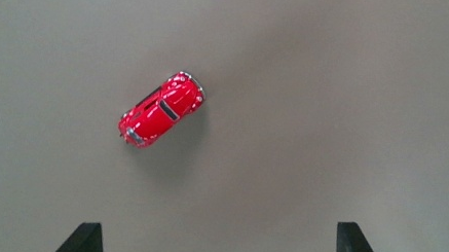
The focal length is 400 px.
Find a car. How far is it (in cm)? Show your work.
Location: (179, 96)
Endpoints: (124, 140), (198, 82)
Size in pixels = √((198 − 124)² + (140 − 82)²) = 94 px
Real size ≈ 9.8 cm
Depth = focal length × real size / size in pixels = 400 × 9.8 / 94 = 41.7 cm
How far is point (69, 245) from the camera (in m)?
0.132
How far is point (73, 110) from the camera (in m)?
0.475
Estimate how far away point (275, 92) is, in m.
0.496
